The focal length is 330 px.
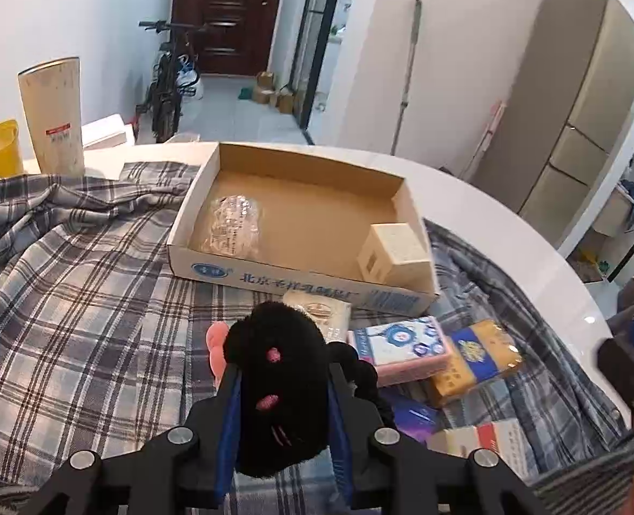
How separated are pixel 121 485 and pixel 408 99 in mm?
1732

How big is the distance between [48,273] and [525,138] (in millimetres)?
1986

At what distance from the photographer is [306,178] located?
16.08 inches

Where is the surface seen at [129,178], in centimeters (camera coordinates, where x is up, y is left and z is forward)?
(10.7, 23.7, 37.0)

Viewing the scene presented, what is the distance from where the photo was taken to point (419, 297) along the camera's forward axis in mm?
285

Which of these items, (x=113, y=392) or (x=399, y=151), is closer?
(x=113, y=392)

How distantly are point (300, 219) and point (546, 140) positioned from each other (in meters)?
1.66

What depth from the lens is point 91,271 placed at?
25.1cm

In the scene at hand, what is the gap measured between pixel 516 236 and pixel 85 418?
65.4 centimetres

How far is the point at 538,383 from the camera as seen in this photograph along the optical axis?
0.28m

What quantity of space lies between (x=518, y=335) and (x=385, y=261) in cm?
19.1

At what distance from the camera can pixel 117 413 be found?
17.5 cm

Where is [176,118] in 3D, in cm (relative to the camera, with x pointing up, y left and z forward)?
(82.0, 78.3, 167.0)

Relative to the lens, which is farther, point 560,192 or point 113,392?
point 560,192

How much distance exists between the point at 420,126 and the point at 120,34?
6.073 feet

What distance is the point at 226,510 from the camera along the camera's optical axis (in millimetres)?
151

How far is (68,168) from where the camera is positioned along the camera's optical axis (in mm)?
329

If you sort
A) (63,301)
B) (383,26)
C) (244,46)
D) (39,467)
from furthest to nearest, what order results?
(244,46)
(383,26)
(63,301)
(39,467)

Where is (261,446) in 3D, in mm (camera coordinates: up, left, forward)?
(-66, 18, 102)

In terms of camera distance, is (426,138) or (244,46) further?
(244,46)

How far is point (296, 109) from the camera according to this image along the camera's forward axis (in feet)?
8.85

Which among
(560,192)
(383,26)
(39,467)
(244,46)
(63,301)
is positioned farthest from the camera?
(244,46)

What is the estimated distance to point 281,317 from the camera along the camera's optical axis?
12.0cm
